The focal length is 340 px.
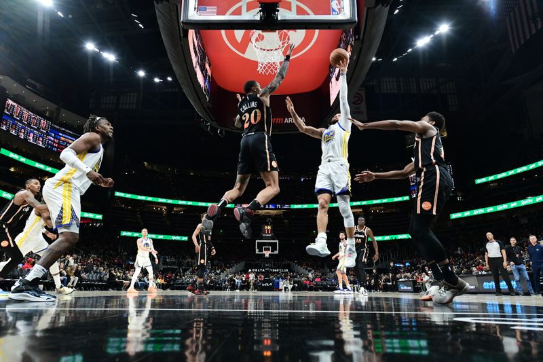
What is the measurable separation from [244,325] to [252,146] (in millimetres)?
2694

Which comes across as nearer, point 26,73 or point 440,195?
point 440,195

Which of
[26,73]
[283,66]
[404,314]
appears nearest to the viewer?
[404,314]

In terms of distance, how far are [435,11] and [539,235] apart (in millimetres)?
13724

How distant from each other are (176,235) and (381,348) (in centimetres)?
2957

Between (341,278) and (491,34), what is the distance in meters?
15.7

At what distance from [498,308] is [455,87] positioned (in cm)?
2247

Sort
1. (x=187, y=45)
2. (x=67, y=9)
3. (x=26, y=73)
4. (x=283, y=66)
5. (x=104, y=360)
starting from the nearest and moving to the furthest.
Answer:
(x=104, y=360)
(x=283, y=66)
(x=187, y=45)
(x=67, y=9)
(x=26, y=73)

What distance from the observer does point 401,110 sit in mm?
22266

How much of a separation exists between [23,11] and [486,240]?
27.8 meters

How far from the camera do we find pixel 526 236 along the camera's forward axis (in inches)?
789

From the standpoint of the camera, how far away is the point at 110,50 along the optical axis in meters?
16.1

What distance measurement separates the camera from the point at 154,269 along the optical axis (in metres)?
22.4

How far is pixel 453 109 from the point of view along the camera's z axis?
22.4 metres

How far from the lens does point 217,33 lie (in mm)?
7441

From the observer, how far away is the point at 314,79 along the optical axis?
26.3 ft

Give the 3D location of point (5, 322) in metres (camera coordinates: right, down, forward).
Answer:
(-1.31, 0.70, 1.66)

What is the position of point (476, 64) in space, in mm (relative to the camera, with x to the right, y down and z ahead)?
(12339, -6998, 20328)

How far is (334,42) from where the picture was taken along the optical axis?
24.3 feet

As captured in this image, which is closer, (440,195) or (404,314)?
(404,314)

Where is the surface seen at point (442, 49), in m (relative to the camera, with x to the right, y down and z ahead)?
(9.22, -7.11, 18.20)

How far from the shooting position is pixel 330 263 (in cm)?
2786

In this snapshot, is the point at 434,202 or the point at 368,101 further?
the point at 368,101
